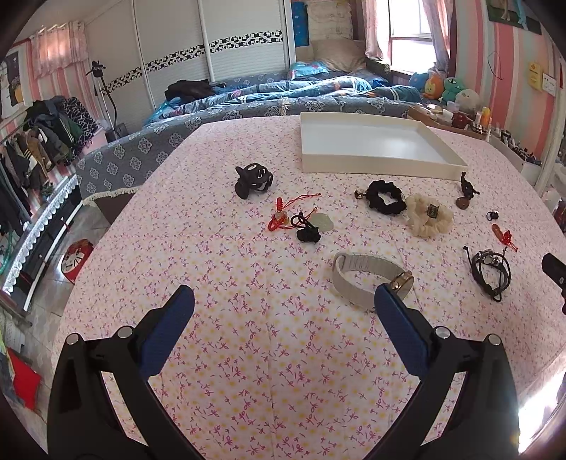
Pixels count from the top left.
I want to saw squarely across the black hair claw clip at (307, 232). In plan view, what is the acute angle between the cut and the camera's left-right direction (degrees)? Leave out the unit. 19
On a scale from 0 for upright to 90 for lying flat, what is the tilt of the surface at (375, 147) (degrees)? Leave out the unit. 89
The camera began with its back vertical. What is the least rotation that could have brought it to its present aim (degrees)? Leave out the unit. 46
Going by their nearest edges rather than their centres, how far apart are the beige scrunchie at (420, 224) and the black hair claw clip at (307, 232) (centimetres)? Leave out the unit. 11
